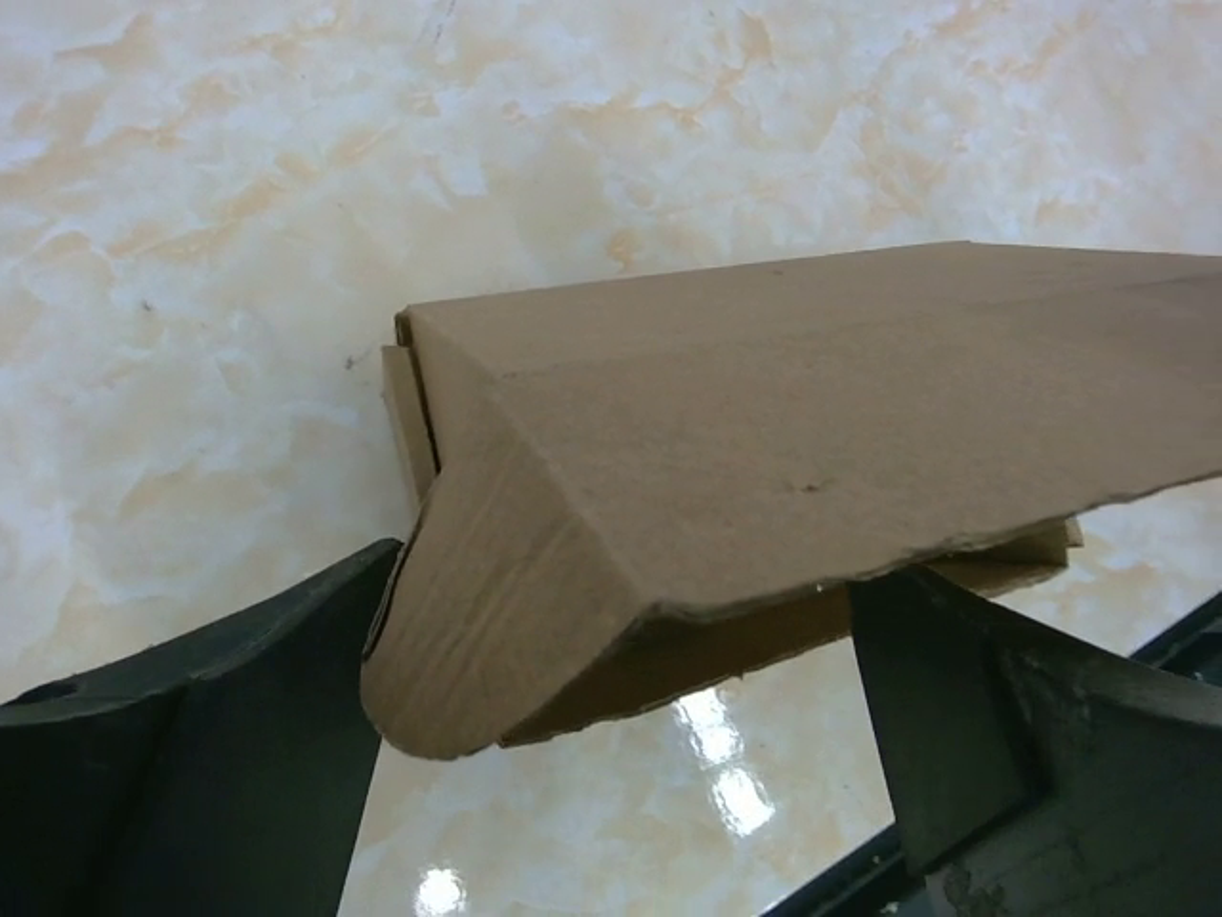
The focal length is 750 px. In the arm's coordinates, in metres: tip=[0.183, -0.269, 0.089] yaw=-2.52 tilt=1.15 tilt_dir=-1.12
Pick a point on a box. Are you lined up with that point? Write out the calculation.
Box: pixel (802, 440)
Where the gripper would land, going straight down: (625, 555)
Error right in the image ~ -0.002 m
Error up in the image ~ 0.005 m
Image right, in the arm's axes = (cos(yaw), sin(yaw)) = (cos(-2.52), sin(-2.52)) = (-0.813, -0.582)
Image up, in the arm's axes = (-sin(yaw), cos(yaw)) = (0.582, -0.813)
Move = error right * image right + error up * image up = -0.002 * (-0.813, -0.582) + 0.005 * (0.582, -0.813) = (0.005, -0.003) m
New position = tip + move = (0.183, -0.269) + (0.005, -0.003) = (0.188, -0.272) m
Distance to move = sqrt(0.005**2 + (-0.003)**2) = 0.006 m
Lined up (within 0.02 m)? 0.006 < 0.02, so yes
